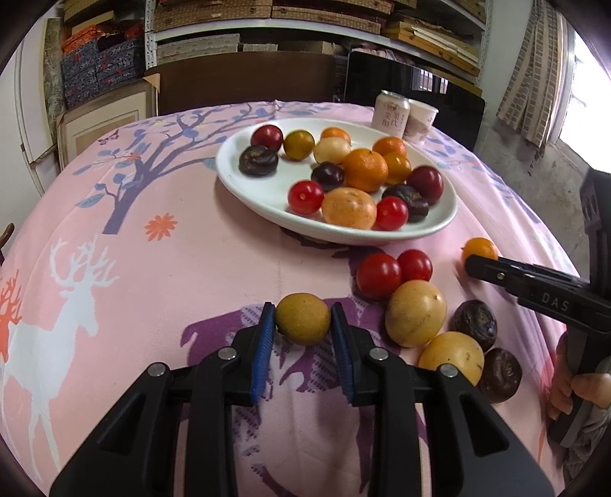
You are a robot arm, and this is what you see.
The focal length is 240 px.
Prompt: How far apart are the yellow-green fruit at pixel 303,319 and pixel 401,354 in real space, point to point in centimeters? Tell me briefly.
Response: Best guess: 7.2 centimetres.

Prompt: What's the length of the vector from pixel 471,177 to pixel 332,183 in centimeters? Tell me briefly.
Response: Roughly 29.8 centimetres.

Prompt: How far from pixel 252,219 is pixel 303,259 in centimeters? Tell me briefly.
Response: That's roughly 5.9 centimetres.

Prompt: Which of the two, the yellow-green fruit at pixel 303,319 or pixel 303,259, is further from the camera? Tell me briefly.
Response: Pixel 303,259 is farther.

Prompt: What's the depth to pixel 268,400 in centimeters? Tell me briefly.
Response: 10.6 centimetres.

